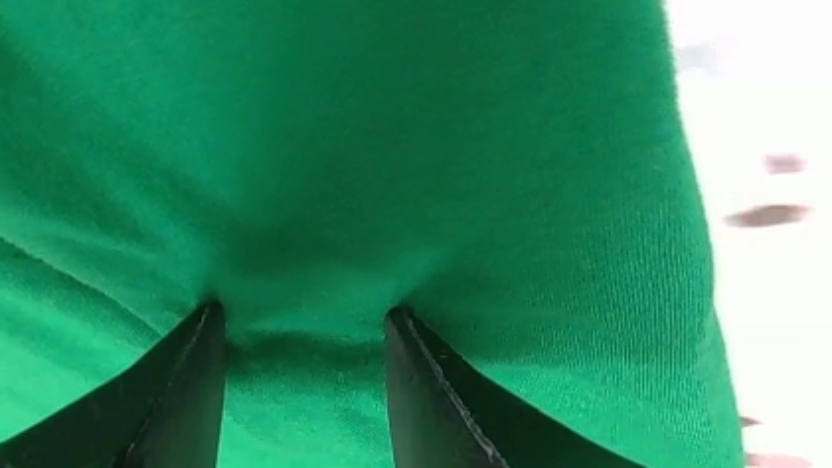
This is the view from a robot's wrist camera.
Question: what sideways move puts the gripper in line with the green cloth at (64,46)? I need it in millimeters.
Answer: left: 31 mm

